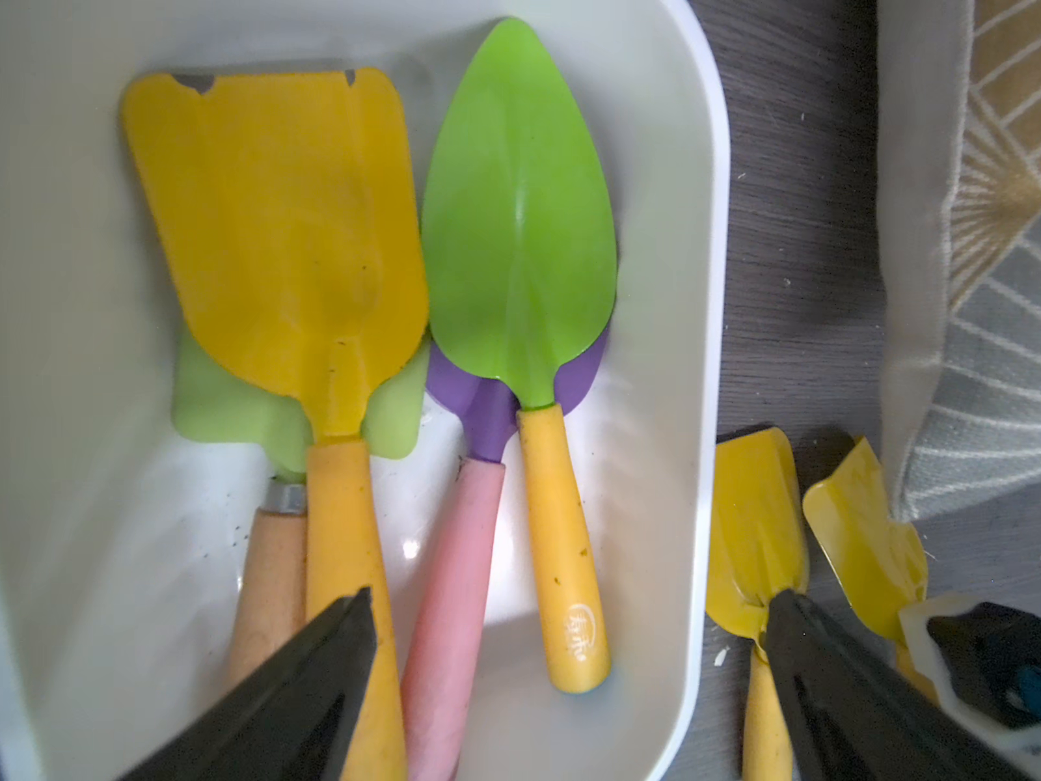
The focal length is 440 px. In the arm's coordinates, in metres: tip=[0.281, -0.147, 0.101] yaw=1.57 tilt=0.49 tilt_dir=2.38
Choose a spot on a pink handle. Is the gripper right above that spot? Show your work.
Pink handle: pixel (462, 575)
Spot straight below the gripper: (498, 509)
Gap right in the image ≈ -0.014 m
Gap up in the image ≈ -0.018 m
Image right, in the arm's axes = (cos(yaw), sin(yaw)) = (cos(1.57), sin(1.57)) = (0.001, 1.000)
Image up, in the arm's axes = (-sin(yaw), cos(yaw)) = (-1.000, 0.001)
Move = gap right × image right + gap up × image up = -0.014 × (0.001, 1.000) + (-0.018) × (-1.000, 0.001) = (0.018, -0.014) m
Target = tip + move = (0.281, -0.147) + (0.018, -0.014) = (0.299, -0.161) m
Length of the move = √(0.018² + (-0.014)²) = 0.023 m
Lined up (within 0.02 m)? 0.023 ≥ 0.02, so no
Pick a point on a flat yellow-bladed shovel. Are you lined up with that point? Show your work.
Flat yellow-bladed shovel: pixel (283, 237)
Spot straight below the gripper: (498, 509)
Gap right in the image ≈ -0.060 m
Gap up in the image ≈ 0.085 m
Image right, in the arm's axes = (cos(yaw), sin(yaw)) = (cos(1.57), sin(1.57)) = (0.001, 1.000)
Image up, in the arm's axes = (-sin(yaw), cos(yaw)) = (-1.000, 0.001)
Move = gap right × image right + gap up × image up = -0.060 × (0.001, 1.000) + 0.085 × (-1.000, 0.001) = (-0.085, -0.060) m
Target = tip + move = (0.281, -0.147) + (-0.085, -0.060) = (0.196, -0.207) m
Length of the move = √((-0.085)² + (-0.060)²) = 0.104 m
Lined up (within 0.02 m)? 0.104 ≥ 0.02, so no
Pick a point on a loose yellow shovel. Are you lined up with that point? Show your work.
Loose yellow shovel: pixel (755, 526)
Spot straight below the gripper: (498, 509)
Gap right in the image ≈ 0.123 m
Gap up in the image ≈ -0.028 m
Image right, in the arm's axes = (cos(yaw), sin(yaw)) = (cos(1.57), sin(1.57)) = (0.001, 1.000)
Image up, in the arm's axes = (-sin(yaw), cos(yaw)) = (-1.000, 0.001)
Move = gap right × image right + gap up × image up = 0.123 × (0.001, 1.000) + (-0.028) × (-1.000, 0.001) = (0.028, 0.123) m
Target = tip + move = (0.281, -0.147) + (0.028, 0.123) = (0.309, -0.024) m
Length of the move = √(0.028² + 0.123²) = 0.126 m
Lined up (within 0.02 m)? 0.126 ≥ 0.02, so no
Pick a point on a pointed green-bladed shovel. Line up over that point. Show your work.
Pointed green-bladed shovel: pixel (522, 223)
Spot straight below the gripper: (498, 509)
Gap right in the image ≈ 0.007 m
Gap up in the image ≈ 0.090 m
Image right, in the arm's axes = (cos(yaw), sin(yaw)) = (cos(1.57), sin(1.57)) = (0.001, 1.000)
Image up, in the arm's axes = (-sin(yaw), cos(yaw)) = (-1.000, 0.001)
Move = gap right × image right + gap up × image up = 0.007 × (0.001, 1.000) + 0.090 × (-1.000, 0.001) = (-0.090, 0.007) m
Target = tip + move = (0.281, -0.147) + (-0.090, 0.007) = (0.191, -0.140) m
Length of the move = √((-0.090)² + 0.007²) = 0.090 m
Already lined up (within 0.02 m)? 0.090 ≥ 0.02, so no
